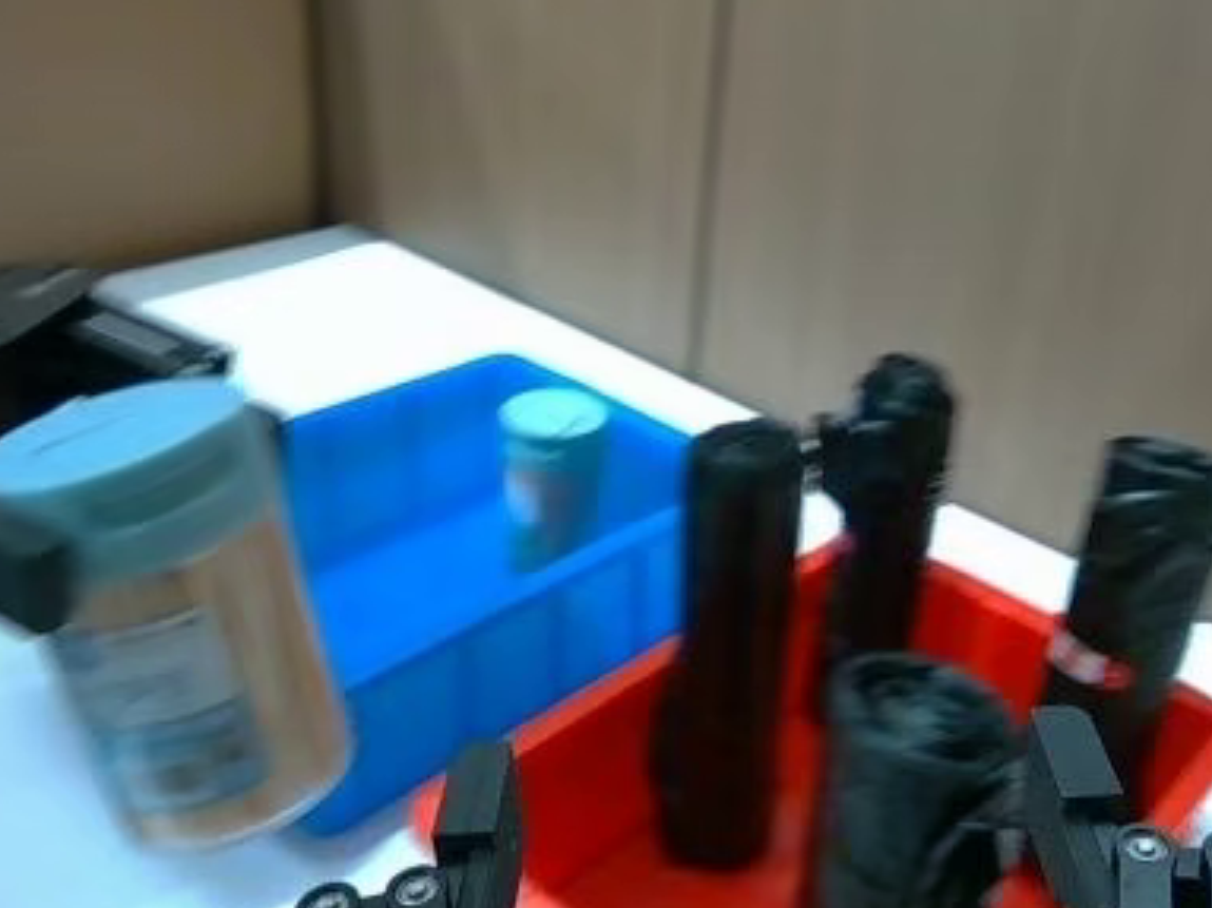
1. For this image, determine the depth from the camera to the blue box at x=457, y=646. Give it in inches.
approximately 17.7 inches
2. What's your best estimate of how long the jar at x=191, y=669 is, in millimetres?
approximately 90 millimetres
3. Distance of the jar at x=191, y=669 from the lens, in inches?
approximately 8.8 inches
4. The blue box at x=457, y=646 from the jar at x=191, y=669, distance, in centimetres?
approximately 23.2 centimetres
